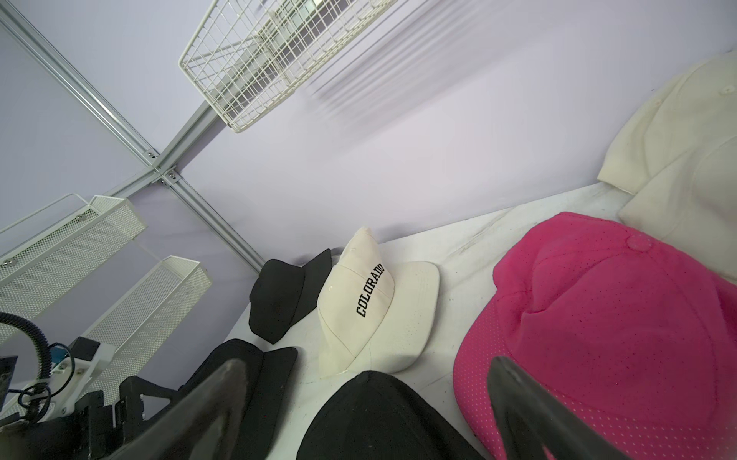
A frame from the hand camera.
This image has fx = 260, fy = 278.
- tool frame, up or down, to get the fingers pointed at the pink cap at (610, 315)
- down
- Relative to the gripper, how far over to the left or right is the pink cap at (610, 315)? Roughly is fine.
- right: 18 cm
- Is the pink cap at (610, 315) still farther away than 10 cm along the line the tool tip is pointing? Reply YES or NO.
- NO
